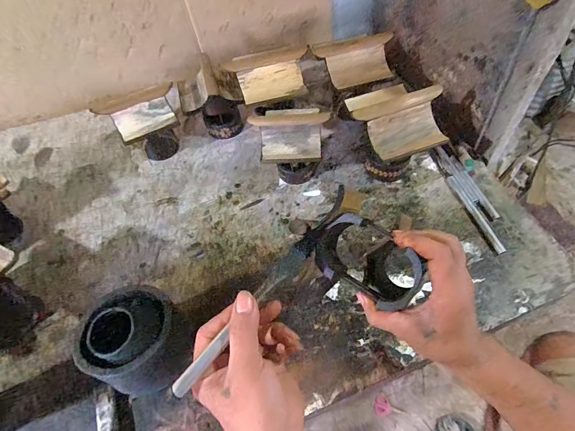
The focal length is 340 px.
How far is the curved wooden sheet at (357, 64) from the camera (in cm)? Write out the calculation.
Opposite edges: (312, 52), (392, 36)
Actual size ≈ 15.2 cm
Size in pixels = √((392 - 312)² + (52 - 36)²) = 82 px
Depth = focal length × actual size / size in pixels = 340 × 15.2 / 82 = 63.0 cm
